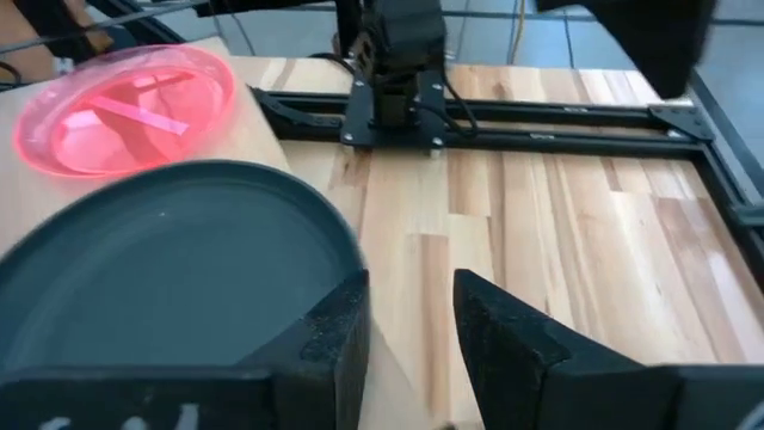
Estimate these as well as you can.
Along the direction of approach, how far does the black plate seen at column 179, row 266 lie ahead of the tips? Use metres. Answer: 0.092
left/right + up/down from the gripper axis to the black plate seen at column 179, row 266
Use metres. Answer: left by 0.120, then down by 0.044
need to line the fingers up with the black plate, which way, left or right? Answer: left
